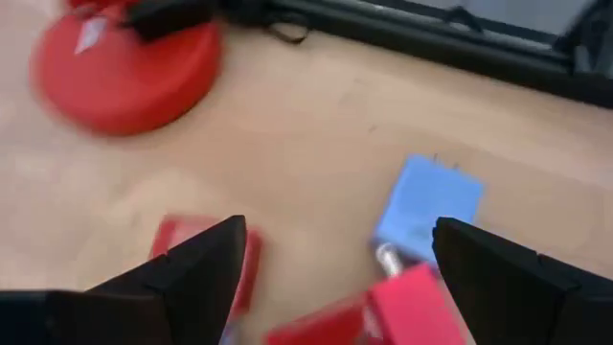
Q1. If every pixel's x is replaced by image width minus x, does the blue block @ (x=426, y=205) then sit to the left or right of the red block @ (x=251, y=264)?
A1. left

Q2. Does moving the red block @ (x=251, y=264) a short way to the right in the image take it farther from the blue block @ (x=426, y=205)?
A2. no

